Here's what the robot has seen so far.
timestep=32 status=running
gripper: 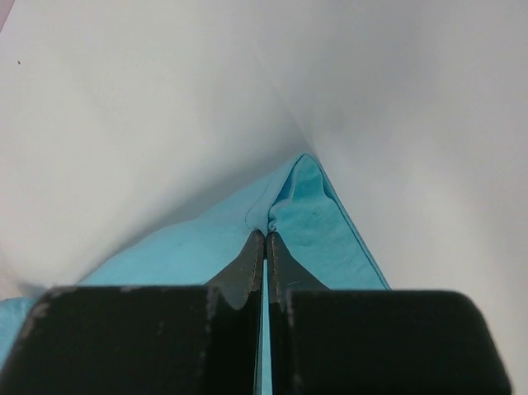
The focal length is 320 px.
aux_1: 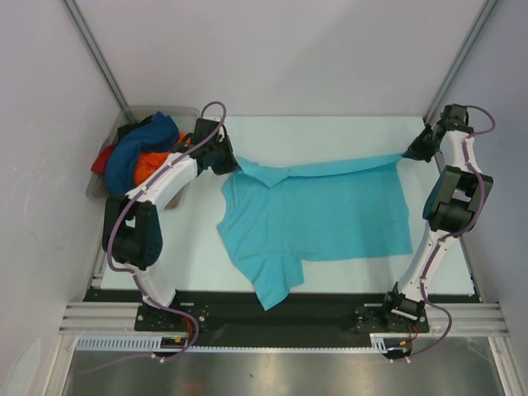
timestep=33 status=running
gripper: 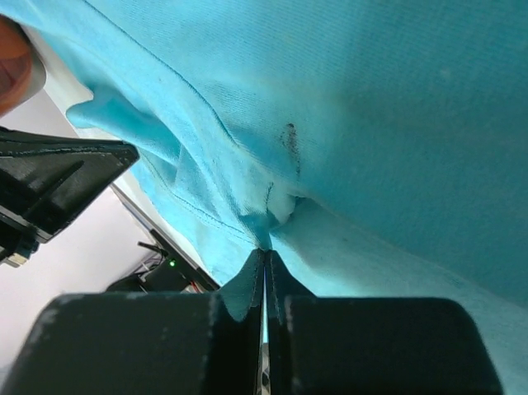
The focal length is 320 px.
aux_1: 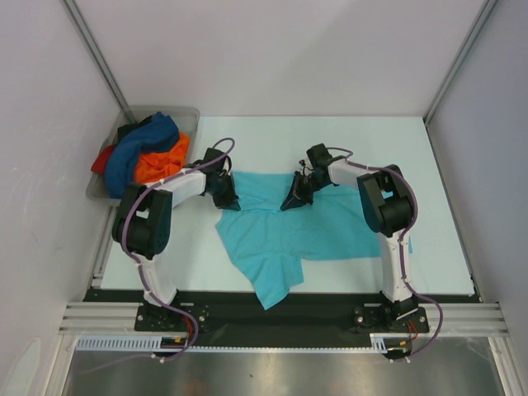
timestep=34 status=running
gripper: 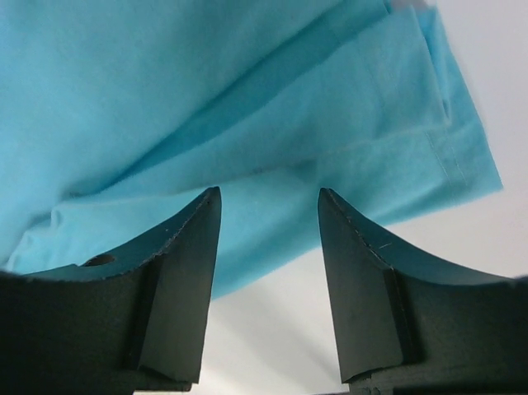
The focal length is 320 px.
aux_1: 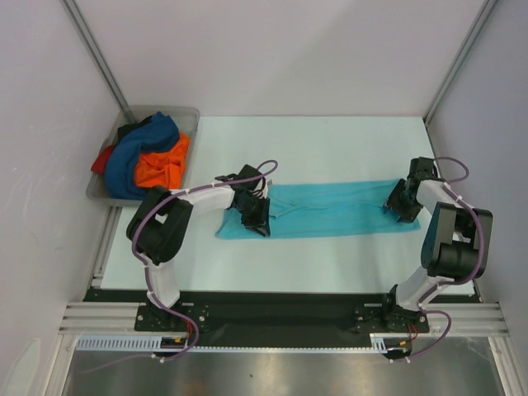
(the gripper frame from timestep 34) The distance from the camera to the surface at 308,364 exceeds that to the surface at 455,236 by 7.4 centimetres.
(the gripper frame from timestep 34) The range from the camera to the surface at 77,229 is 21.7 centimetres.
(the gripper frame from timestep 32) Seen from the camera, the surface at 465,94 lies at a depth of 19.0 centimetres.
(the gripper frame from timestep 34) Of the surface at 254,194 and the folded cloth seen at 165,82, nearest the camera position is the folded cloth seen at 165,82.
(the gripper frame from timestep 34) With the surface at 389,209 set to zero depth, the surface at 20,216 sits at 3.9 centimetres.
